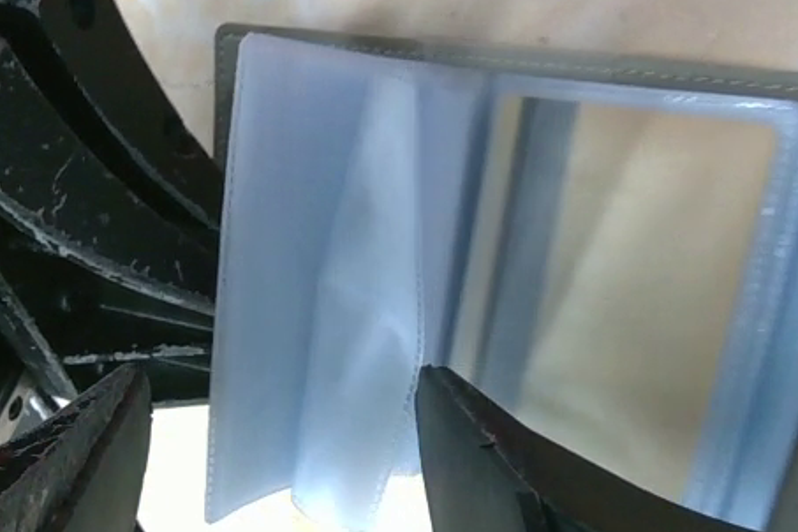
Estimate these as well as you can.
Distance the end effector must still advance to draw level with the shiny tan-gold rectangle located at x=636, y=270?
1.9cm.

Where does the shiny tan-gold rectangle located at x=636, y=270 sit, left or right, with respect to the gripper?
Right.

